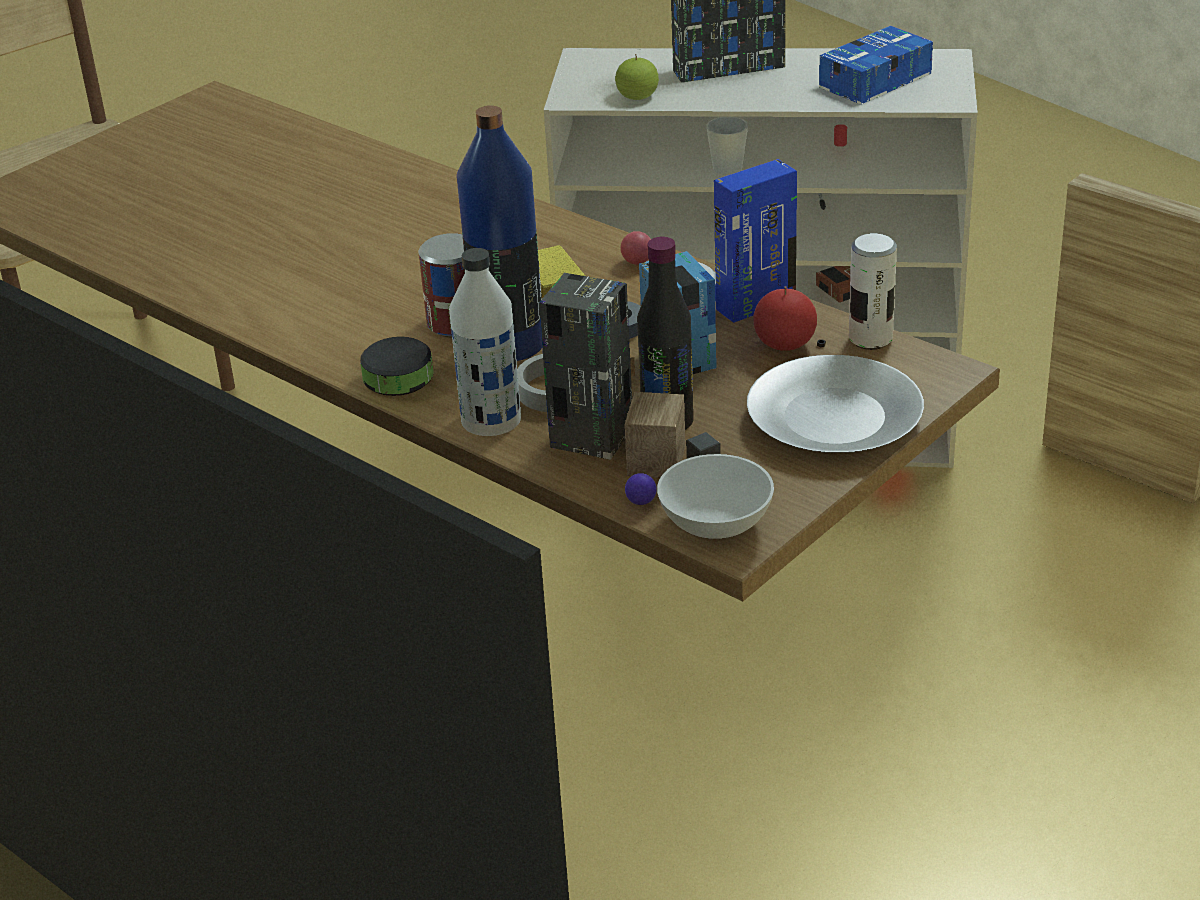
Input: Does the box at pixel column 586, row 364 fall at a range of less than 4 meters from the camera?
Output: yes
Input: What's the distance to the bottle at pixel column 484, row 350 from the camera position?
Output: 2.19 meters
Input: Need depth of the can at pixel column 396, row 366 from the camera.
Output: 2.32 meters
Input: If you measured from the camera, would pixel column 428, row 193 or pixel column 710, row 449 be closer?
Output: pixel column 710, row 449
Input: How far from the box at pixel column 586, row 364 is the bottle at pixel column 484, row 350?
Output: 0.12 meters
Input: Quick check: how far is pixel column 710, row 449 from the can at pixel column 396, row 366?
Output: 0.40 meters
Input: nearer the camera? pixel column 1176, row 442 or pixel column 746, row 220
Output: pixel column 746, row 220
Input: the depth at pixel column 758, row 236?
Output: 2.39 meters
